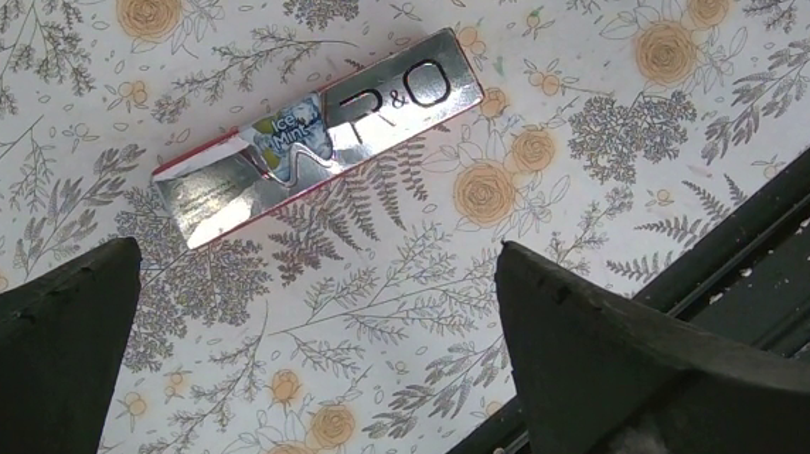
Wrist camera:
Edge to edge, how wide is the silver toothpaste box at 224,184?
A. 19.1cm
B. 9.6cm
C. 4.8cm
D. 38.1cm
C.
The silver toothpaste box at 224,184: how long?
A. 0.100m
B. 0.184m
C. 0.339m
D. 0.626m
B.
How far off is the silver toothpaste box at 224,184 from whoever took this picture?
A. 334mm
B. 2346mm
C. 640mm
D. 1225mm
A.
